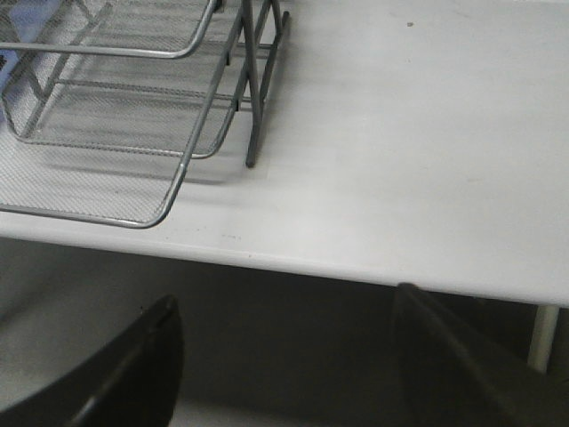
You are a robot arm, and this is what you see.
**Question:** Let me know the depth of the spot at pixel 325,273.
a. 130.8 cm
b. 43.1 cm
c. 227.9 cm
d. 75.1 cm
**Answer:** b. 43.1 cm

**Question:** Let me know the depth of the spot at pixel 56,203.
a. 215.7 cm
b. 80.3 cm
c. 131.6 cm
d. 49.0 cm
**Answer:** d. 49.0 cm

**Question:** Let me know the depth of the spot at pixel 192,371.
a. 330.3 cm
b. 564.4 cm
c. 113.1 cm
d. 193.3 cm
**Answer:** c. 113.1 cm

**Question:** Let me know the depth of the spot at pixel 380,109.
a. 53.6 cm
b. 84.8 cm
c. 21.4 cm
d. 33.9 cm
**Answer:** a. 53.6 cm

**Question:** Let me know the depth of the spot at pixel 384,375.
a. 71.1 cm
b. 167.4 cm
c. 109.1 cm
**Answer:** c. 109.1 cm

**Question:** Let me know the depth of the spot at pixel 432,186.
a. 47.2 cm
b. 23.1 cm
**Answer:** a. 47.2 cm

